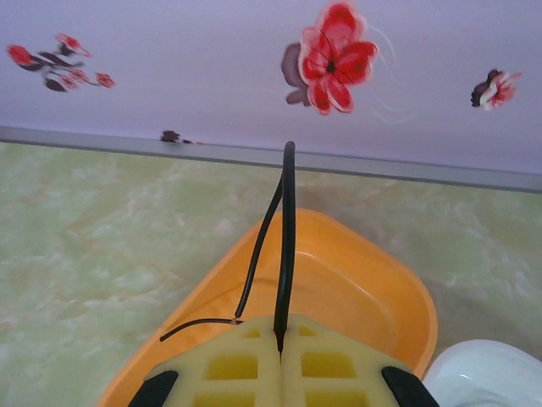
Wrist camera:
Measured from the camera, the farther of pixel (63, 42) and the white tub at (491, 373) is pixel (63, 42).
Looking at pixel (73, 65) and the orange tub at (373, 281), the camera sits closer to the orange tub at (373, 281).
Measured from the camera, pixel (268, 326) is 8 centimeters away.
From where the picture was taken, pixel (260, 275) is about 32 centimeters away.
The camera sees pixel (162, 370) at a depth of 6 centimeters.
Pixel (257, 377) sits 6 centimeters from the camera.
